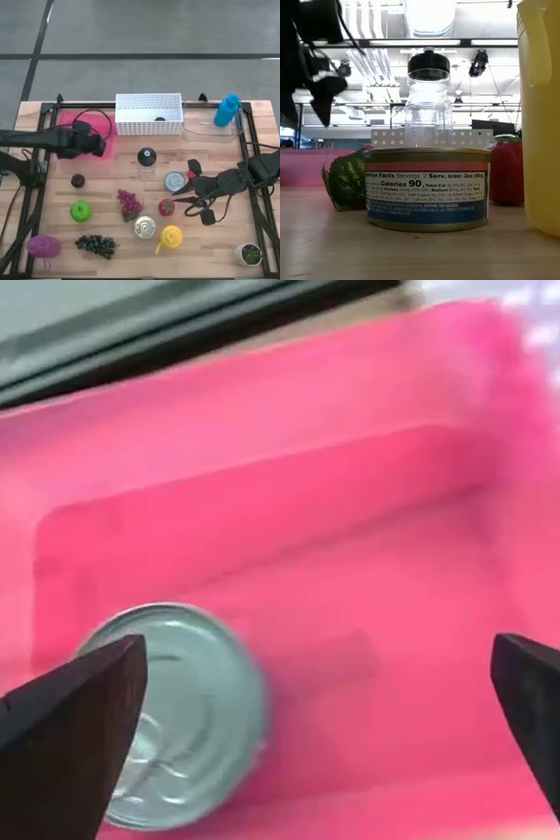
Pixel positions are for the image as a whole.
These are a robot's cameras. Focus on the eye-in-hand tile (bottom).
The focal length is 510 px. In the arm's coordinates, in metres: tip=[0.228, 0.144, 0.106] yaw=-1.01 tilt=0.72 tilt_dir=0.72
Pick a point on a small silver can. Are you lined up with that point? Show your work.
Small silver can: pixel (176, 716)
Spot straight below the gripper: (339, 704)
Error right in the picture ≈ -0.063 m
Error up in the picture ≈ -0.006 m
Picture right, in the arm's axes = (cos(yaw), sin(yaw)) = (cos(-1.01), sin(-1.01)) = (0.532, -0.847)
Picture up, in the arm's axes = (-sin(yaw), cos(yaw)) = (0.847, 0.532)
Move = error right × picture right + error up × picture up = -0.063 × (0.532, -0.847) + (-0.006) × (0.847, 0.532) = (-0.039, 0.050) m
Goal = tip + move = (0.228, 0.144) + (-0.039, 0.050) = (0.189, 0.194) m
Length of the move = √((-0.039)² + 0.050²) = 0.063 m
Lined up (within 0.02 m)? 0.063 ≥ 0.02, so no
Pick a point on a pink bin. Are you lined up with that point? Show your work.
Pink bin: pixel (428, 482)
Spot straight below the gripper: (339, 704)
Error right in the picture ≈ 0.048 m
Error up in the picture ≈ 0.105 m
Picture right, in the arm's axes = (cos(yaw), sin(yaw)) = (cos(-1.01), sin(-1.01)) = (0.532, -0.847)
Picture up, in the arm's axes = (-sin(yaw), cos(yaw)) = (0.847, 0.532)
Move = error right × picture right + error up × picture up = 0.048 × (0.532, -0.847) + 0.105 × (0.847, 0.532) = (0.114, 0.015) m
Goal = tip + move = (0.228, 0.144) + (0.114, 0.015) = (0.342, 0.159) m
Length of the move = √(0.114² + 0.015²) = 0.115 m
Lined up (within 0.02 m)? 0.115 ≥ 0.02, so no
